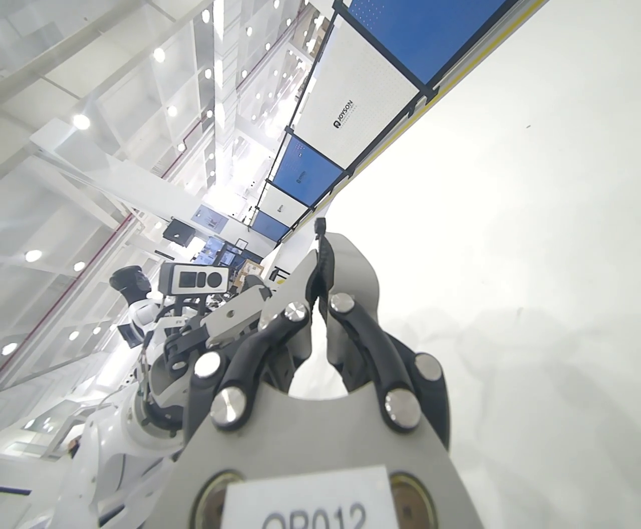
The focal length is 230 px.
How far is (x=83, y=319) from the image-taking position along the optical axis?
14.674 ft

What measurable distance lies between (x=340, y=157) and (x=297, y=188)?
834 millimetres

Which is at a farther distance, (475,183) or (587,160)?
(475,183)

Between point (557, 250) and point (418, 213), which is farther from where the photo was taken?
point (418, 213)

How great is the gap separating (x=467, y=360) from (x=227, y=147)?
19.501 ft

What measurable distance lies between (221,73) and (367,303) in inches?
222.54

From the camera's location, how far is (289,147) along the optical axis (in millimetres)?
2671

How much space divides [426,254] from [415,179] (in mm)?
151

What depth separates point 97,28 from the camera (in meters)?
2.774

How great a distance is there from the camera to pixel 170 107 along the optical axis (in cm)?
396.8

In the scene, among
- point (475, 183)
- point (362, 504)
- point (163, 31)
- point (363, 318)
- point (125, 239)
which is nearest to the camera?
point (362, 504)

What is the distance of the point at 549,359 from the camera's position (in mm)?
118

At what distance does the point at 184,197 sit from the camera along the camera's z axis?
3.514 meters

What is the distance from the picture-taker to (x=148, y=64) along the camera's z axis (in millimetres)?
3339

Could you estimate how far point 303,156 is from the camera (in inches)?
108.27

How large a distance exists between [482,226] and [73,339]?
7.100 m

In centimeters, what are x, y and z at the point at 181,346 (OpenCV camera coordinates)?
(-11.2, 7.2, 16.3)

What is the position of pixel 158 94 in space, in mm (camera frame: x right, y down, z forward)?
(-2918, -2556, 3695)

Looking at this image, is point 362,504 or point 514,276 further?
point 514,276

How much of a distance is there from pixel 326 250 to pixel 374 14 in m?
2.269

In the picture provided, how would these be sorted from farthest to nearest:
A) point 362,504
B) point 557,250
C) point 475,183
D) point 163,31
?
1. point 163,31
2. point 475,183
3. point 557,250
4. point 362,504

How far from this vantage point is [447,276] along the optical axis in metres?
0.204

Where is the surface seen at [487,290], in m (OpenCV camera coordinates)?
(0.114, 0.032, 0.166)
